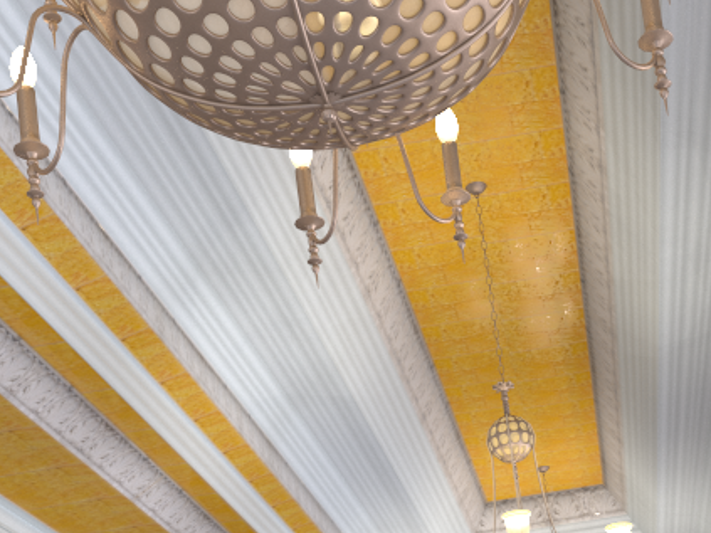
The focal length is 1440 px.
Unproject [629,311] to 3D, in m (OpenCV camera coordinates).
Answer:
(1.35, 0.20, 7.32)

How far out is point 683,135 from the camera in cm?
559

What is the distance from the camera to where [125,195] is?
549 centimetres

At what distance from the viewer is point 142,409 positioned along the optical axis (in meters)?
6.01

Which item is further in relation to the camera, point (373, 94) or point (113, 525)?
point (113, 525)

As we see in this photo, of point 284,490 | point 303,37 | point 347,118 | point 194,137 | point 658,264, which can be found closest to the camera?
point 303,37

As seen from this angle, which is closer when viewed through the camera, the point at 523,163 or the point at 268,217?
the point at 268,217

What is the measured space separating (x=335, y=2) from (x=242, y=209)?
11.9ft

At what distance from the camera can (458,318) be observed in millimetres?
7961

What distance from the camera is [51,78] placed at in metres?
4.90

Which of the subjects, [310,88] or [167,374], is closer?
[310,88]

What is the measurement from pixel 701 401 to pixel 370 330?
1934mm

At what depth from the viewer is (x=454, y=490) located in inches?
389

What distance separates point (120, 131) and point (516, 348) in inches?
144

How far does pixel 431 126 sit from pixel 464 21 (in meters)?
4.05

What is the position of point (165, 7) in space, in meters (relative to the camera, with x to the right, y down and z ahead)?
(-0.25, -0.33, 2.23)

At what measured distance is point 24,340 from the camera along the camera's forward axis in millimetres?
5311

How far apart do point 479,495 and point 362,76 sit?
8.52 metres

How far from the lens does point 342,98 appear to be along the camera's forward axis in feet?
7.61

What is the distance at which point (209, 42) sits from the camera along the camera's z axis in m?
2.25

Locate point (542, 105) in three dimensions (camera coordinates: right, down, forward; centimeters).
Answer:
(76, -63, 627)

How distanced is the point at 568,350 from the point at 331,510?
1.67m

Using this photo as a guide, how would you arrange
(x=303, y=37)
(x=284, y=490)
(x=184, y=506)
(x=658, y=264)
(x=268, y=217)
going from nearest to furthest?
(x=303, y=37) < (x=268, y=217) < (x=658, y=264) < (x=184, y=506) < (x=284, y=490)
